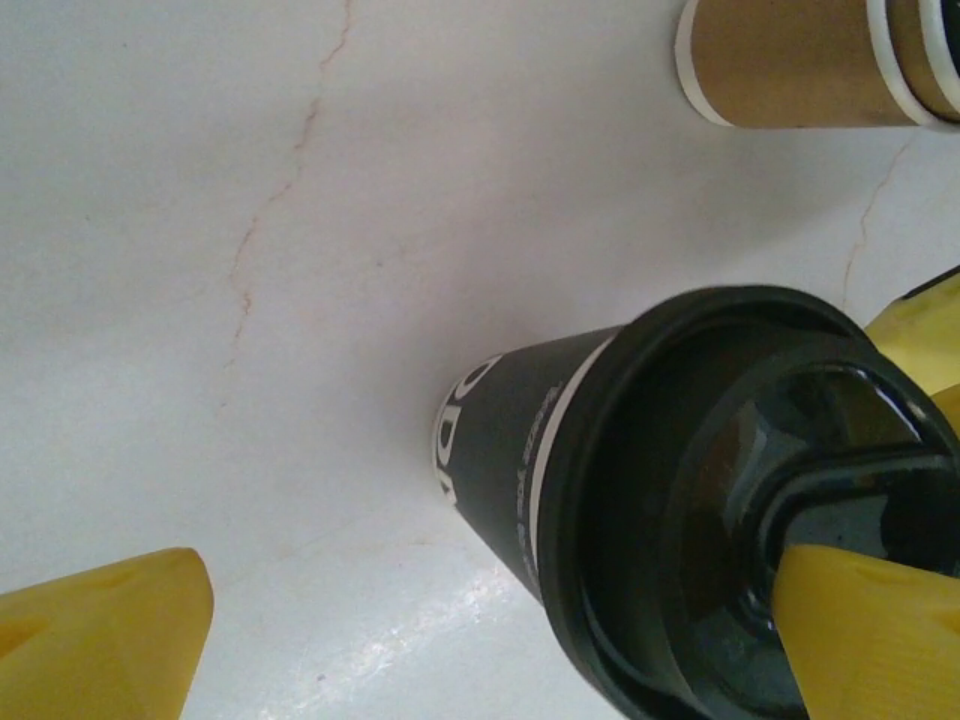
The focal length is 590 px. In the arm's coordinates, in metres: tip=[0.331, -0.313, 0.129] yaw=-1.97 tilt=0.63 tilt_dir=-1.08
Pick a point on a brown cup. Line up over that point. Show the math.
Brown cup: at (761, 63)
Where the gripper would land: (352, 475)
Offset right in the picture ~ 0.135 m
Offset up in the picture ~ 0.141 m
Picture right, in the arm's axes = (cos(yaw), sin(yaw)) = (cos(-1.97), sin(-1.97)) = (-0.389, -0.921)
Picture up, in the arm's axes = (-sin(yaw), cos(yaw)) = (0.921, -0.389)
Move = offset right * picture right + offset up * picture up = 0.135 * (-0.389, -0.921) + 0.141 * (0.921, -0.389) = (0.077, -0.179) m
Goal = tip + move = (0.331, -0.313) + (0.077, -0.179) = (0.408, -0.492) m
Distance to move = sqrt(0.077**2 + (-0.179)**2) = 0.195 m
Lined up to begin with (within 0.02 m)? 0.195 >= 0.02, so no
